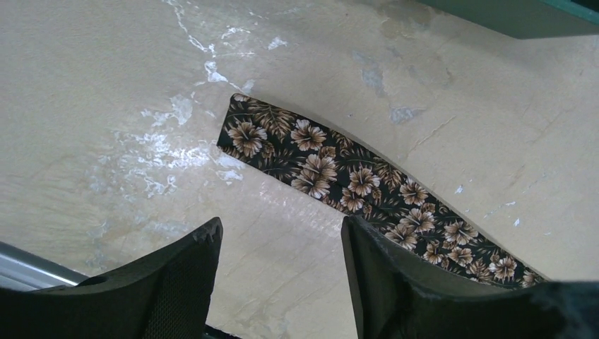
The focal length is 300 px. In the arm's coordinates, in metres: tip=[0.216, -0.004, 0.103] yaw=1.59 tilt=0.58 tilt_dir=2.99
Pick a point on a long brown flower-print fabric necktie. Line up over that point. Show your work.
Long brown flower-print fabric necktie: pixel (281, 143)
Going straight down, the gripper lands at: (281, 174)
Gap right in the image ≈ 0.000 m
Gap up in the image ≈ 0.025 m
Image right, in the arm's axes = (cos(yaw), sin(yaw)) = (cos(1.59), sin(1.59)) = (-0.019, 1.000)
Image up, in the arm's axes = (-sin(yaw), cos(yaw)) = (-1.000, -0.019)
Move = gap right · image right + gap up · image up = 0.000 · (-0.019, 1.000) + 0.025 · (-1.000, -0.019) = (-0.025, 0.000) m
New position = tip + move = (0.216, -0.004) + (-0.025, 0.000) = (0.191, -0.004) m
Length of the move = √((-0.025)² + 0.000²) = 0.025 m
Already lined up (within 0.02 m)? 0.025 ≥ 0.02, so no
